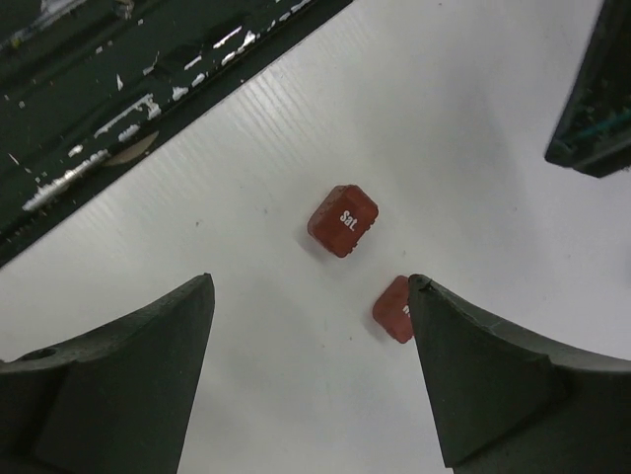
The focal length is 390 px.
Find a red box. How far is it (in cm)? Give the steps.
Position in the image: (347, 212)
Opposite edges: (323, 245), (363, 192)
Apparent size = sqrt((363 - 323)^2 + (245 - 192)^2) = 66 px
True size: about 3.9 cm
Distance from the camera = focal length * true size / apparent size = 390 * 3.9 / 66 = 23.0 cm
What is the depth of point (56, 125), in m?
0.185
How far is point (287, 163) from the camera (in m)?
0.231
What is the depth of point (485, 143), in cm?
28.0
